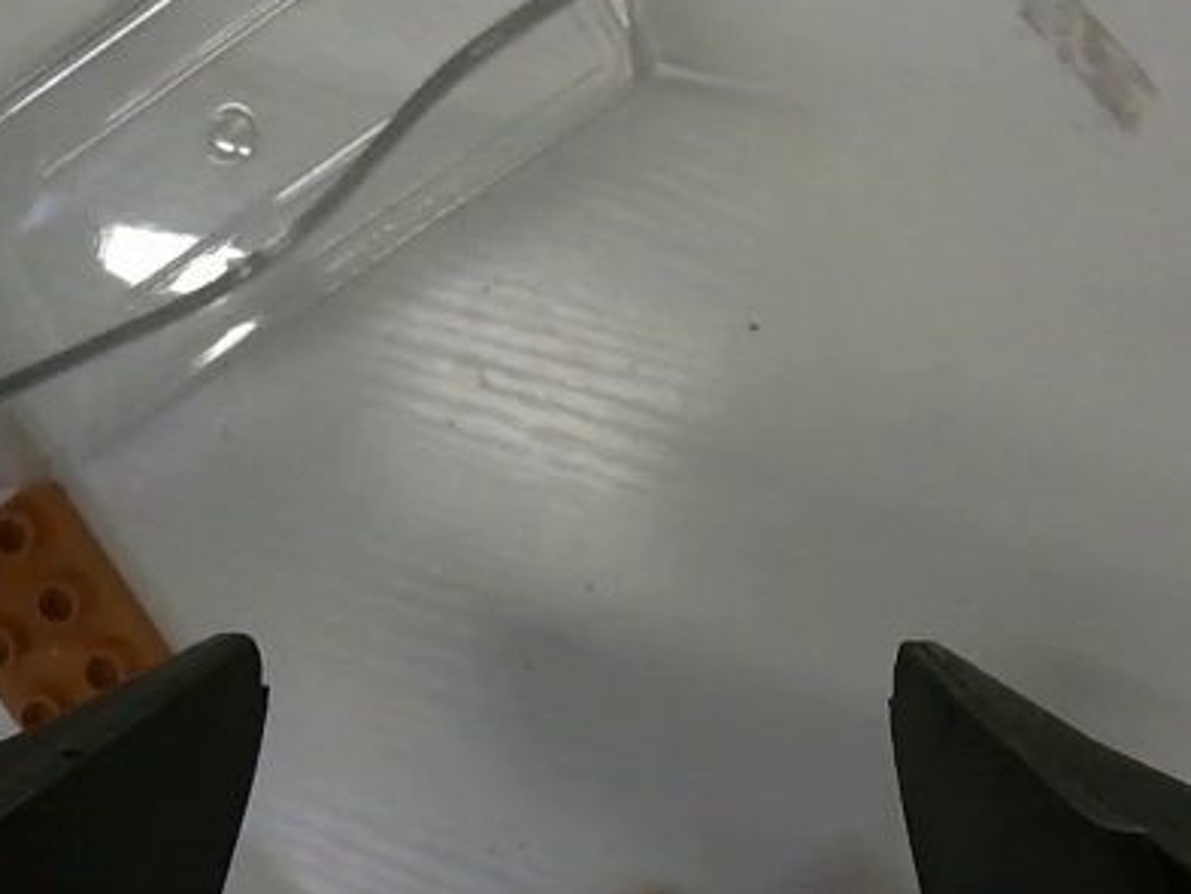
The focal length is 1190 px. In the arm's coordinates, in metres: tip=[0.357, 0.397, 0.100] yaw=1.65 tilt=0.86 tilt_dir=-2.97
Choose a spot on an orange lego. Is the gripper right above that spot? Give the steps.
Orange lego: pixel (28, 586)
Spot straight below the gripper: (637, 608)
Offset right in the image ≈ -0.120 m
Offset up in the image ≈ 0.004 m
Image right, in the arm's axes = (cos(yaw), sin(yaw)) = (cos(1.65), sin(1.65)) = (-0.079, 0.997)
Image up, in the arm's axes = (-sin(yaw), cos(yaw)) = (-0.997, -0.079)
Move = offset right × image right + offset up × image up = -0.120 × (-0.079, 0.997) + 0.004 × (-0.997, -0.079) = (0.005, -0.120) m
Goal = tip + move = (0.357, 0.397) + (0.005, -0.120) = (0.362, 0.277) m
Length of the move = √(0.005² + (-0.120)²) = 0.120 m
Lined up (within 0.02 m)? 0.120 ≥ 0.02, so no
